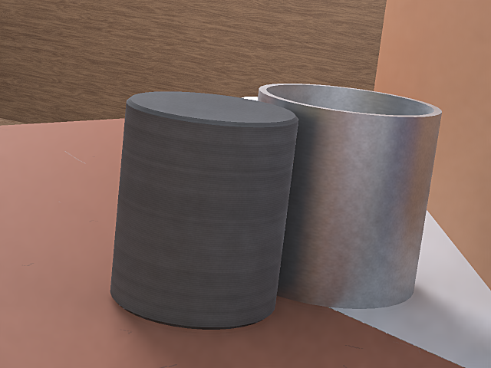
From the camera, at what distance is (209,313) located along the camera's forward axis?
0.347m

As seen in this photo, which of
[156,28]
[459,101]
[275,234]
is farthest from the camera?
[156,28]

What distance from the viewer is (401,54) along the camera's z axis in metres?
0.677

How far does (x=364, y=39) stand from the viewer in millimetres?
3754

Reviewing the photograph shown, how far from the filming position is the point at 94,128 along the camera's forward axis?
68.4 centimetres

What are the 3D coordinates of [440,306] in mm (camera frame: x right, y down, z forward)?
(78, 49, 401)

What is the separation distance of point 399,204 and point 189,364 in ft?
0.366

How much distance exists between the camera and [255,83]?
156.15 inches

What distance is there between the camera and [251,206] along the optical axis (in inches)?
13.49

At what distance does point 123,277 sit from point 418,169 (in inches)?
4.73

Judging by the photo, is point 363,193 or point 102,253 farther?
point 102,253

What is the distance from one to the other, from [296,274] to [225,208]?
60 millimetres

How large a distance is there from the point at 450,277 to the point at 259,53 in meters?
3.542

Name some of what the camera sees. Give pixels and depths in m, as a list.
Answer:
- cylinder [202,208]: 0.338 m

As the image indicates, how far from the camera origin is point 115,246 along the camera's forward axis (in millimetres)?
364

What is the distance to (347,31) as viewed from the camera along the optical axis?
3777 mm

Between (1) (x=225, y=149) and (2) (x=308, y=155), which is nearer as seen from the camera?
(1) (x=225, y=149)

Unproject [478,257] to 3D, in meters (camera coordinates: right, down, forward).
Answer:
(0.105, 0.033, 0.452)
